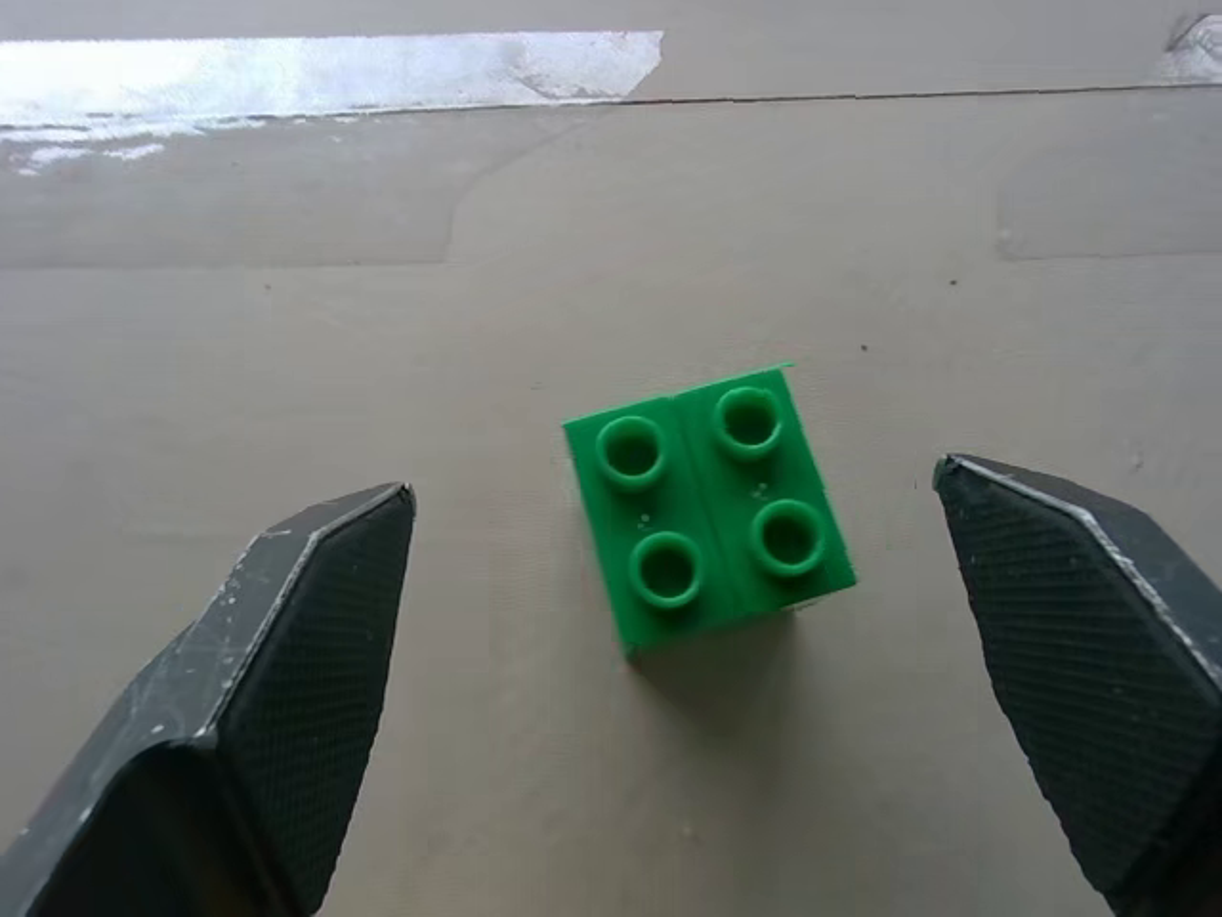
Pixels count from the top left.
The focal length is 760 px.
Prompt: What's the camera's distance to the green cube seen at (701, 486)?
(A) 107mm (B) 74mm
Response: (A)

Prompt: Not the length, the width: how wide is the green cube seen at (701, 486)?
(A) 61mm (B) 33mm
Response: (B)

